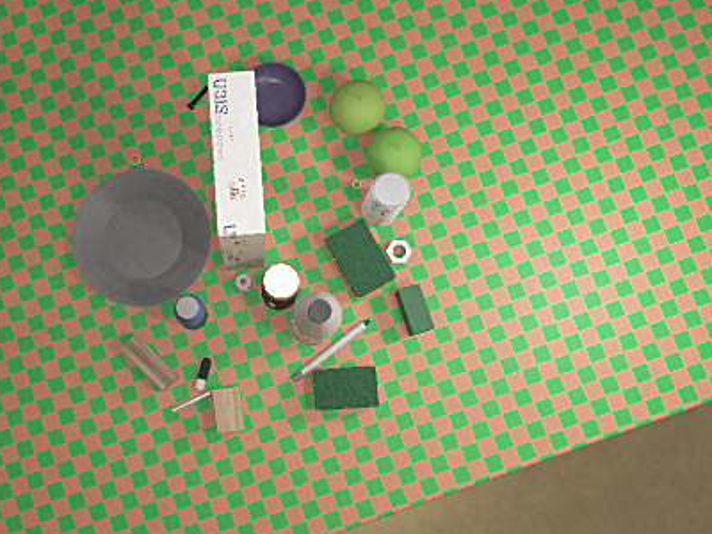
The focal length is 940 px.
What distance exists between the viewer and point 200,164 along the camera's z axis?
1421 mm

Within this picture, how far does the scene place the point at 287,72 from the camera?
1438 mm

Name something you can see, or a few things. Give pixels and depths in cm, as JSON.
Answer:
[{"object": "block", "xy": [228, 410], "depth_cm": 133.5}, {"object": "can", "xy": [280, 285], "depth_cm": 127.1}, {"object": "sponge", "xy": [358, 260], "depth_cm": 138.3}, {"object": "box", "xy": [237, 169], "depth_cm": 113.3}]

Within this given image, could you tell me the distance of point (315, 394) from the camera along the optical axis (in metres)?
1.355

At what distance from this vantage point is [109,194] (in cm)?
138.6

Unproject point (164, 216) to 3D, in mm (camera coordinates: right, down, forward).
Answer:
(-289, -77, 1400)

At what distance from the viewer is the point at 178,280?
137.8cm

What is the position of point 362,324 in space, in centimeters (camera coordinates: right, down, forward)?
(0.6, 8.5, 139.9)

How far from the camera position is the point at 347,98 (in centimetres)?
138.1

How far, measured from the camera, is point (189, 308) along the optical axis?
127.1cm

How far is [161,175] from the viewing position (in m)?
1.392
